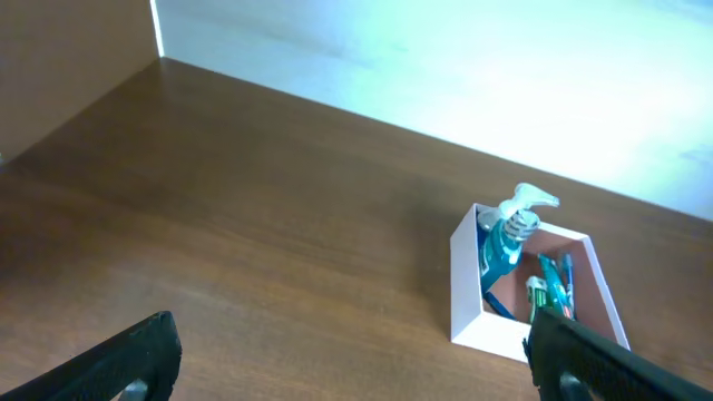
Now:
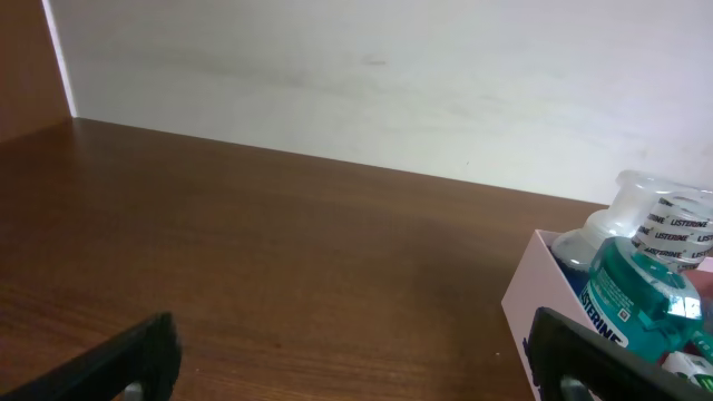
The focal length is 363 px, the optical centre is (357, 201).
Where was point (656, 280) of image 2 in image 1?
[504, 245]
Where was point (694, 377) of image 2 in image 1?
[534, 289]
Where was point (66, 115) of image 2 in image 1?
[155, 55]
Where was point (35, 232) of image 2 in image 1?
[174, 163]
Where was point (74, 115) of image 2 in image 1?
[161, 54]
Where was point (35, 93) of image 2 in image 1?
[139, 42]
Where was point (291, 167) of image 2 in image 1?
[327, 120]
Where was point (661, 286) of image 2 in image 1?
[505, 248]
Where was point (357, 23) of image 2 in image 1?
[389, 18]
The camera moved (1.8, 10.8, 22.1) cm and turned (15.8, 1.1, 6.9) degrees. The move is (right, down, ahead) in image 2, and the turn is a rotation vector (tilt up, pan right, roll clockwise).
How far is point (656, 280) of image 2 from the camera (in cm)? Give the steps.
Match in image 1: (504, 245)
Lens distortion: small
Corrected for the turn = (504, 245) rotated by (-15.8, -1.1, -6.9) degrees = (516, 332)
Shift in x = 516 − 656 = -140 px
Pixels from centre = 516 − 357 = 159 px
Depth = (focal length × move right − pixels from centre × move ahead) ÷ shift = (363 × 1.8 − 159 × 22.1) ÷ (-140) = (653.4 − 3513.9) ÷ (-140) = -2860.5 ÷ (-140) = 20.4 cm
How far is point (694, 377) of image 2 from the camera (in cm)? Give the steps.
Match in image 1: (534, 289)
Lens distortion: small
Corrected for the turn = (534, 289) rotated by (-15.8, -1.1, -6.9) degrees = (560, 379)
Shift in x = 560 − 694 = -134 px
Pixels from centre = 560 − 357 = 203 px
Depth = (focal length × move right − pixels from centre × move ahead) ÷ shift = (363 × 1.8 − 203 × 22.1) ÷ (-134) = (653.4 − 4486.3) ÷ (-134) = -3832.9 ÷ (-134) = 28.6 cm
